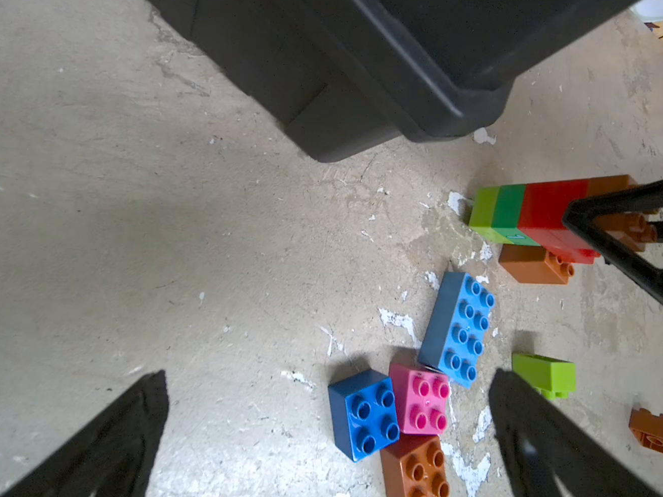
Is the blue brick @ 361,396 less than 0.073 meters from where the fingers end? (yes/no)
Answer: no
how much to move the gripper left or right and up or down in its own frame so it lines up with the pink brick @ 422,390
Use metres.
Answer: right: 0.053 meters and down: 0.097 meters
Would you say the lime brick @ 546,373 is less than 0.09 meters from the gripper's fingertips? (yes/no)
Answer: no
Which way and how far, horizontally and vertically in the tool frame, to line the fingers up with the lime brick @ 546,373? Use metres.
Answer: right: 0.157 meters and down: 0.130 meters
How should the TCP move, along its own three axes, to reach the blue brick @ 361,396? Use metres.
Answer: right: 0.015 meters, down: 0.082 meters and forward: 0.056 meters
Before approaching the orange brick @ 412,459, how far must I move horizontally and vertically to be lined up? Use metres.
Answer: right: 0.044 meters and down: 0.120 meters
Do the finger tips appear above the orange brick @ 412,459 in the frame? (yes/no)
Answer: yes
